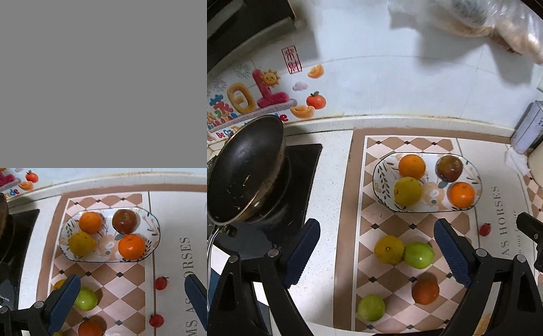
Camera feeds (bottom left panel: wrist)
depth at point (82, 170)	41.9 centimetres
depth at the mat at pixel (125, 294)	32.6 centimetres
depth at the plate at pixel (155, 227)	33.8 centimetres
